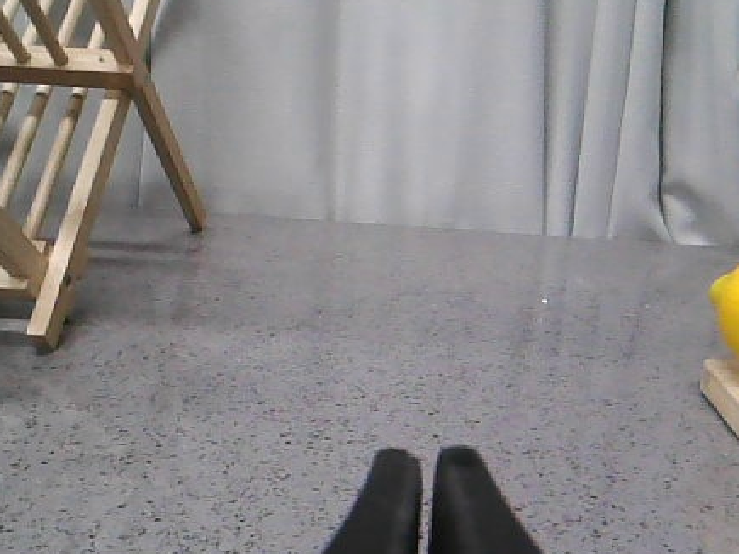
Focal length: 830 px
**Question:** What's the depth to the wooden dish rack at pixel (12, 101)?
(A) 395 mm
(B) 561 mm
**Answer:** B

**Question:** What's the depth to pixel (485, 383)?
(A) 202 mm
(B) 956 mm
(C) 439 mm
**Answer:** C

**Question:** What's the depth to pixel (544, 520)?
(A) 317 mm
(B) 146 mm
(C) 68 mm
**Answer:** A

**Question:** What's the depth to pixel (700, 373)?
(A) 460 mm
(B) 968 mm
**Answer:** A

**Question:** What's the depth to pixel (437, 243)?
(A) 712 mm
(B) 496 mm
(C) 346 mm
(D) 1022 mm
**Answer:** A

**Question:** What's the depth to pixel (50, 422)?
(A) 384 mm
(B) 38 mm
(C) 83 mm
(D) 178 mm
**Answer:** A

